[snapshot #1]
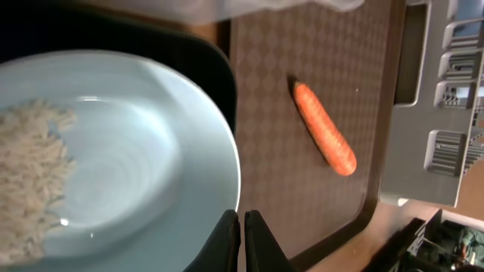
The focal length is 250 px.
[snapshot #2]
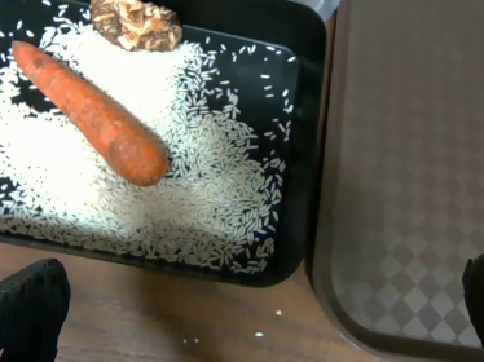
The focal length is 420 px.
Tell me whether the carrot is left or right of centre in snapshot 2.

Left

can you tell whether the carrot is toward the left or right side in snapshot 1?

Right

